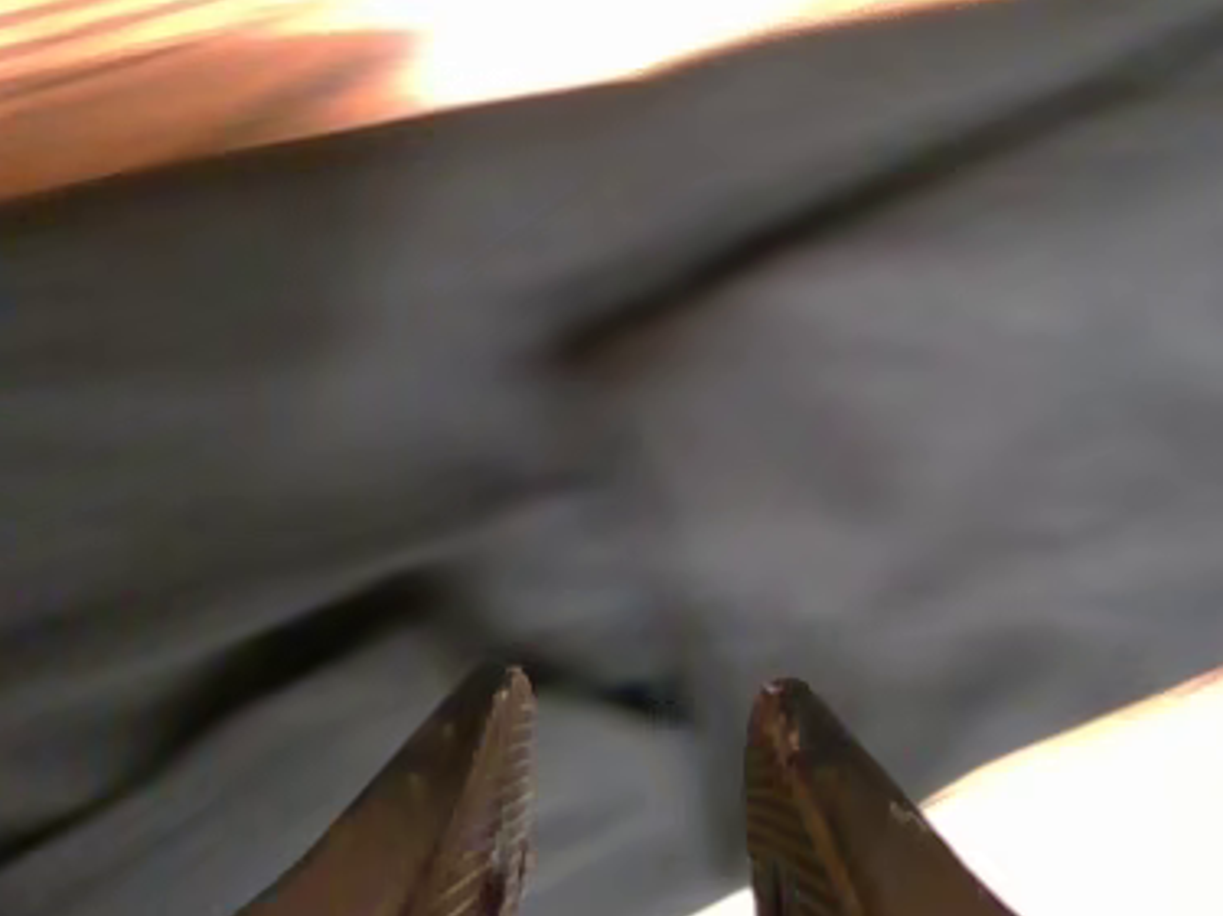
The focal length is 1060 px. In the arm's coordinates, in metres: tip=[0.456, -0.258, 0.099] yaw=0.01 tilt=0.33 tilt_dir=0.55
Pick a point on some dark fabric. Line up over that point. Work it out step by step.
Dark fabric: pixel (891, 360)
Where the gripper would land: (481, 373)
Error right in the image ≈ 0.083 m
Error up in the image ≈ -0.004 m
Image right, in the arm's axes = (cos(yaw), sin(yaw)) = (cos(0.01), sin(0.01)) = (1.000, 0.010)
Image up, in the arm's axes = (-sin(yaw), cos(yaw)) = (-0.010, 1.000)
Move = error right × image right + error up × image up = 0.083 × (1.000, 0.010) + (-0.004) × (-0.010, 1.000) = (0.083, -0.003) m
New position = tip + move = (0.456, -0.258) + (0.083, -0.003) = (0.539, -0.261) m
Distance to move = √(0.083² + (-0.003)²) = 0.083 m
Lined up before moving (within 0.02 m)? 0.083 ≥ 0.02, so no
